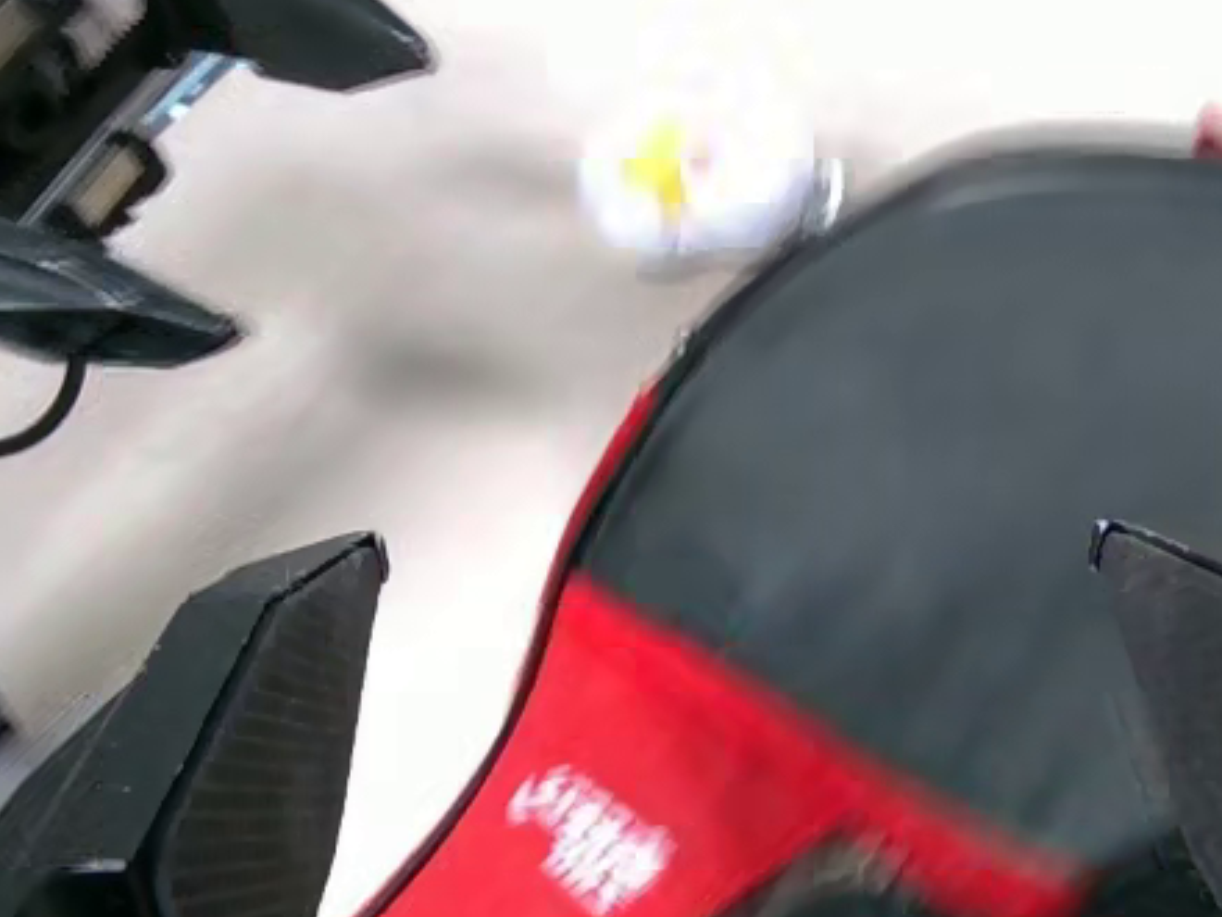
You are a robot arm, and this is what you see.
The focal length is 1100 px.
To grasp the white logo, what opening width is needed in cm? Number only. 1.9
